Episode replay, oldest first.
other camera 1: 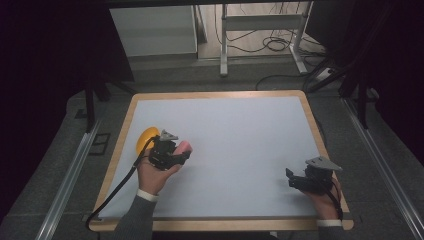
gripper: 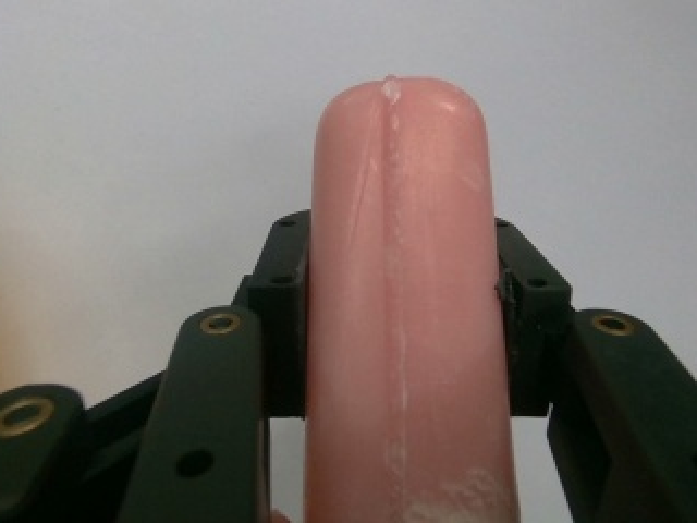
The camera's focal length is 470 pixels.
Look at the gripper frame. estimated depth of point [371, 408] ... 2.8 in.
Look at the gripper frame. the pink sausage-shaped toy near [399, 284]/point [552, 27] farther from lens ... Point [552, 27].
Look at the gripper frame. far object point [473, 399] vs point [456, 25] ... Point [456, 25].
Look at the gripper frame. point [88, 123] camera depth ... 8.9 in.
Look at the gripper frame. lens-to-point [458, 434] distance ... 2.7 in.
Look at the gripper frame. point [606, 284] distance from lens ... 8.6 in.
